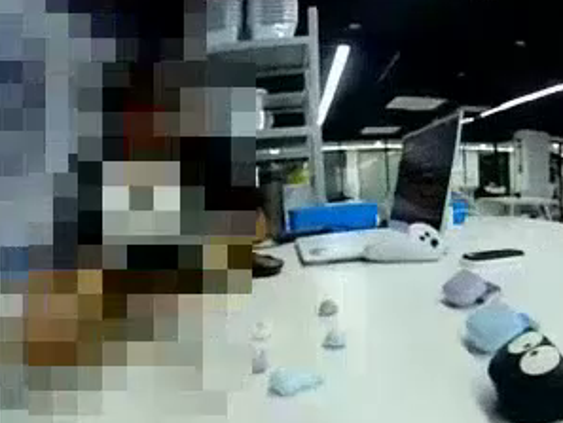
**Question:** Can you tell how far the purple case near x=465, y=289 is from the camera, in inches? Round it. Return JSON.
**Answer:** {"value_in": 14}

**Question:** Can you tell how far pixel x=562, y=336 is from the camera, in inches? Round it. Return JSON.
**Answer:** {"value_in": 10}

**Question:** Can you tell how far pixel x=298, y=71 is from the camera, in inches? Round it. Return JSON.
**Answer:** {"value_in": 102}

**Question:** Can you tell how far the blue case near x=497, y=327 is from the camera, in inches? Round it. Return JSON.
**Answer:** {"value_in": 9}

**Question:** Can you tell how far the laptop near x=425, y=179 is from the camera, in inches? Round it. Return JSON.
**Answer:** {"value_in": 31}

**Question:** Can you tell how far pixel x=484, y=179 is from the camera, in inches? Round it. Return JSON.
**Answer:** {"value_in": 200}

